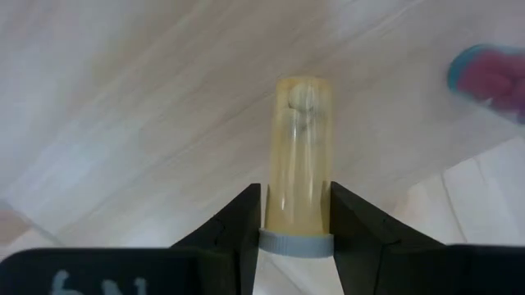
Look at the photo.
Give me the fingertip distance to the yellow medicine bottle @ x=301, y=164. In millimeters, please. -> Around 22 millimeters, I'd say.
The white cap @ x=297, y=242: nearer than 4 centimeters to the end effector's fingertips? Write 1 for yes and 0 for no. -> 1
